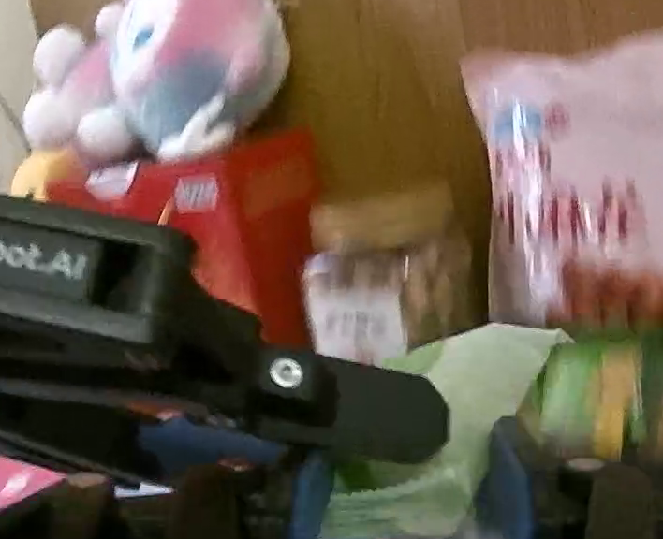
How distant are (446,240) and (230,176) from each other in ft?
0.448

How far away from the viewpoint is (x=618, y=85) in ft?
1.178

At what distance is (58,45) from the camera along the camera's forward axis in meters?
0.518

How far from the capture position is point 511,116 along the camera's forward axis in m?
0.394

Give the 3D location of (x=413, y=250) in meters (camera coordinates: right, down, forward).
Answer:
(0.047, -0.011, 0.398)

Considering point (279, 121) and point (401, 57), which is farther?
point (279, 121)

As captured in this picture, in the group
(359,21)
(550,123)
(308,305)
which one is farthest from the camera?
(359,21)

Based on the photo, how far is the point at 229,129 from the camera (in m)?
0.443

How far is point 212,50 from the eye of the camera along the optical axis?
44.1 cm

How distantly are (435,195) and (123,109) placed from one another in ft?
0.773

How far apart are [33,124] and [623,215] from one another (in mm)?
424

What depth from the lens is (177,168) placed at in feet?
1.441

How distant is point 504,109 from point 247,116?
18.3 cm

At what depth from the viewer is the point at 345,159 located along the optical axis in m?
0.520

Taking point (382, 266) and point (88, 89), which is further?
point (88, 89)

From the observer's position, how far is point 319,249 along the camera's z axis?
41.9 cm

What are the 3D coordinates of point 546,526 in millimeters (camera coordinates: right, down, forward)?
(28, 35, 87)

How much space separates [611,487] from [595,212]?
0.295 meters

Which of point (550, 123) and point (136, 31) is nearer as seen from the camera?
point (550, 123)

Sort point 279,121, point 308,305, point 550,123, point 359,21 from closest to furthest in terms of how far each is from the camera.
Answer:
point 550,123 → point 308,305 → point 359,21 → point 279,121

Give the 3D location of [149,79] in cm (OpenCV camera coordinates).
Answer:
(-12.4, -12.7, 44.6)

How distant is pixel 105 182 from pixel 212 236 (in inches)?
4.22

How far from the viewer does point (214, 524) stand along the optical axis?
0.079m
